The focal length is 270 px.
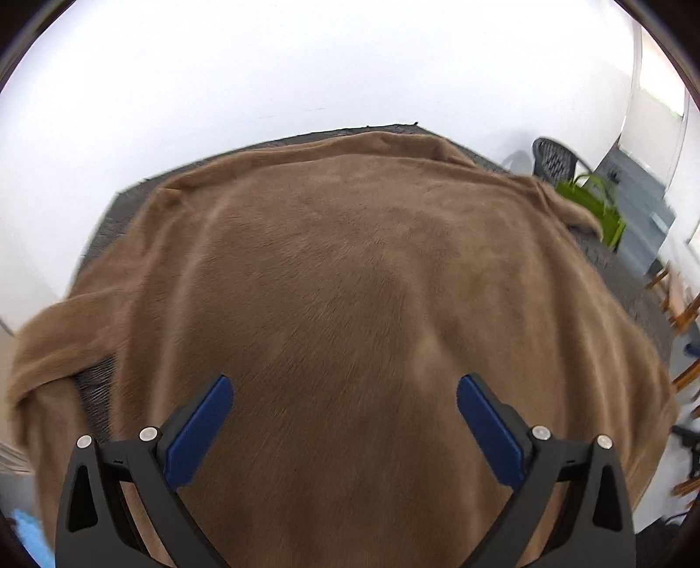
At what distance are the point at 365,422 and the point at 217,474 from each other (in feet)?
0.258

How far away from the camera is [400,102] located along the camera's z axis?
615mm

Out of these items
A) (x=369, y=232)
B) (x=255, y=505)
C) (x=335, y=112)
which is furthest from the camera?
(x=335, y=112)

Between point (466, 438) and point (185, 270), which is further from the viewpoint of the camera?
point (185, 270)

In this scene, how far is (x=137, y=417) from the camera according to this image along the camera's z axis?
106 millimetres

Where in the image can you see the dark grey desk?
[116, 214]

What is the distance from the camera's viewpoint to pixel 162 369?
127mm

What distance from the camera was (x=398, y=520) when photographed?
0.088 meters

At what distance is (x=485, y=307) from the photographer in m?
0.160

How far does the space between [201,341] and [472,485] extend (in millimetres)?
166

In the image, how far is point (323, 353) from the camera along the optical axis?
0.464ft

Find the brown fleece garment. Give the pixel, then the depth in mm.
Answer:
(341,306), 160 mm

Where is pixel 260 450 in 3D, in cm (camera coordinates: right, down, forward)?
(-4.2, 7.4, 10.8)

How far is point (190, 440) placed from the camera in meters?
0.067

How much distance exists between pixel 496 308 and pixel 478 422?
100 mm

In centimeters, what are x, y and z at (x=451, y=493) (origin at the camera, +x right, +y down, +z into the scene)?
(4.8, 9.3, 9.4)

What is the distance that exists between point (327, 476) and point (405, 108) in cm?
83.9

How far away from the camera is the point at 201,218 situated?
0.225 metres

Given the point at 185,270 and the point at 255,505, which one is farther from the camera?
the point at 185,270
